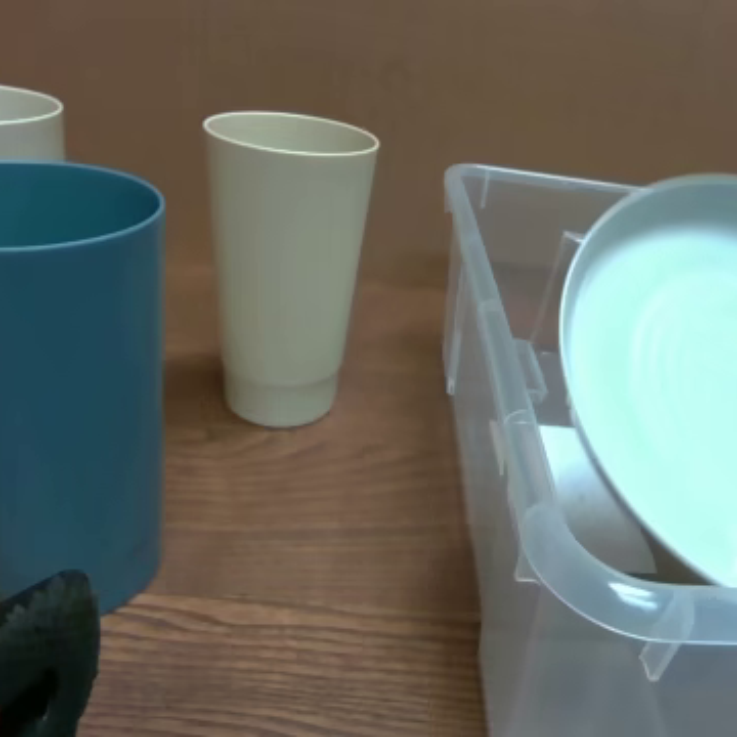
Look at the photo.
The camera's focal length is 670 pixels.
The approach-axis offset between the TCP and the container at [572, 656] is 0.050 m.
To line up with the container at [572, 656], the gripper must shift right.
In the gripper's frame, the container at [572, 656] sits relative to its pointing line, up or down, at 0.069 m down.
